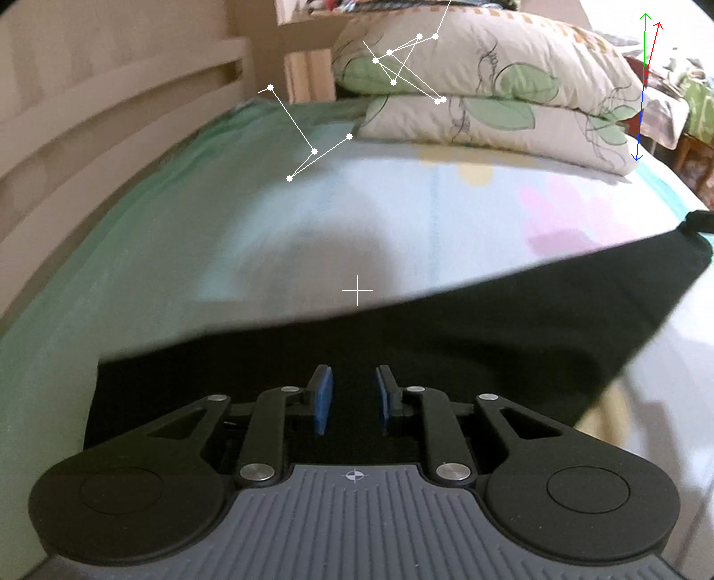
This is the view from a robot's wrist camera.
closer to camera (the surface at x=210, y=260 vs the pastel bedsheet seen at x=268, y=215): surface at x=210, y=260
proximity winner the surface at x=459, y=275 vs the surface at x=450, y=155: surface at x=459, y=275
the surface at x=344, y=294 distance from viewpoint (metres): 0.323
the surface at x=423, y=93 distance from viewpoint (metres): 0.531
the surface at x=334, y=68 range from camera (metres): 0.500
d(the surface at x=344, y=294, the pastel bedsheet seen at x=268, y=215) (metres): 0.194
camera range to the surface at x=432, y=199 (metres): 0.444
